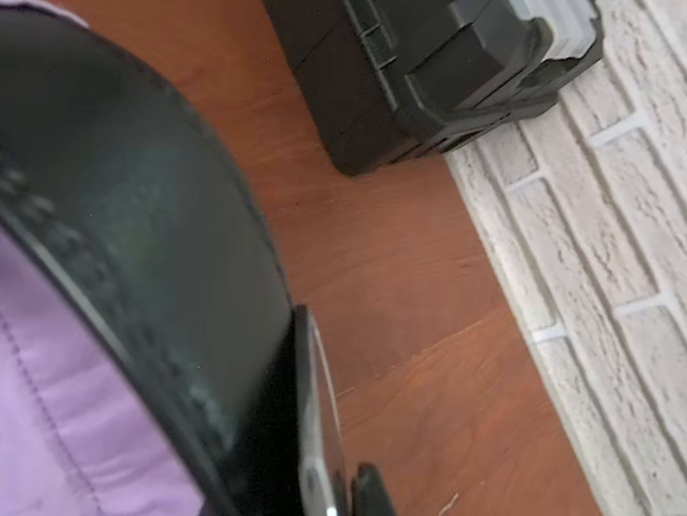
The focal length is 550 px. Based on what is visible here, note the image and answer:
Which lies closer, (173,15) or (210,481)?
(210,481)

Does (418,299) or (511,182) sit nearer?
(418,299)

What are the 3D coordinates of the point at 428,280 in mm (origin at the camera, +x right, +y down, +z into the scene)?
(71, 15, 492)

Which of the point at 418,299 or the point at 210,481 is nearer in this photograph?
the point at 210,481

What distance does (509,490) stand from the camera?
47.6 centimetres

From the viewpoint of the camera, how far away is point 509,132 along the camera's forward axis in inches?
21.42

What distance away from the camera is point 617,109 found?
18.55 inches

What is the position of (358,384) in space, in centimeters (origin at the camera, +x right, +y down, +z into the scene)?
(0.8, 8.2, 41.0)

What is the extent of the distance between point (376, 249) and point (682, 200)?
0.807 feet

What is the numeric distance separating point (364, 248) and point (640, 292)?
0.803ft

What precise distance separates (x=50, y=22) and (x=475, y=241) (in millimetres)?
504

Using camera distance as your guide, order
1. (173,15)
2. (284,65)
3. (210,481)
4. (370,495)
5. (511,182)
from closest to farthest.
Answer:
1. (210,481)
2. (370,495)
3. (173,15)
4. (284,65)
5. (511,182)

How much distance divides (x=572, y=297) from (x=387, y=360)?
21.6 cm

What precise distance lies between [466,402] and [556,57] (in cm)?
26.1

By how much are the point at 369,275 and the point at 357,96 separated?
0.132m

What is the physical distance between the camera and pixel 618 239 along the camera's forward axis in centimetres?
50.2

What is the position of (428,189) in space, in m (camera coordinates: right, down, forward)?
(0.078, -0.064, 0.531)

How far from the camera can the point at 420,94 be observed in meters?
0.383

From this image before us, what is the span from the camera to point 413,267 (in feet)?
1.594

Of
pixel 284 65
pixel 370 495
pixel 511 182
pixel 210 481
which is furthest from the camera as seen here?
pixel 511 182

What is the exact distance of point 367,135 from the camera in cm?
42.7

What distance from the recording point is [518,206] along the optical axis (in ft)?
1.830

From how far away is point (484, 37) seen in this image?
13.63 inches
